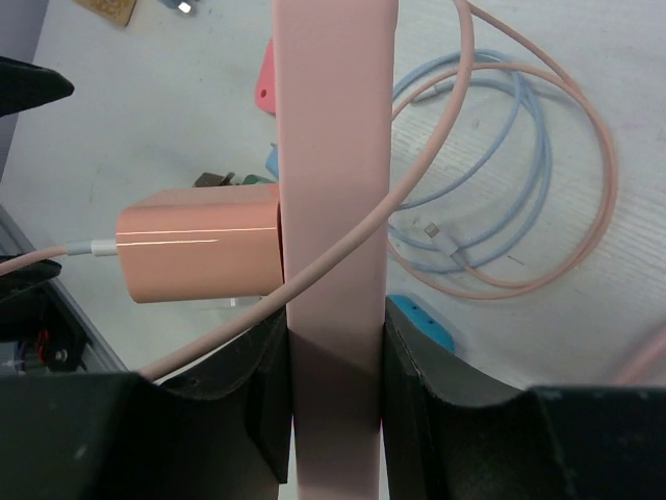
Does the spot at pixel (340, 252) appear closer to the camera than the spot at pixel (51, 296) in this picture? yes
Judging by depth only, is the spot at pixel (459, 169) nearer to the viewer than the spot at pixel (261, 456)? no
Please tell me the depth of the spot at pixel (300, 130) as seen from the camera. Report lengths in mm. ~93 millimeters
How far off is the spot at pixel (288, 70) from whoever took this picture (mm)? ~88 millimeters
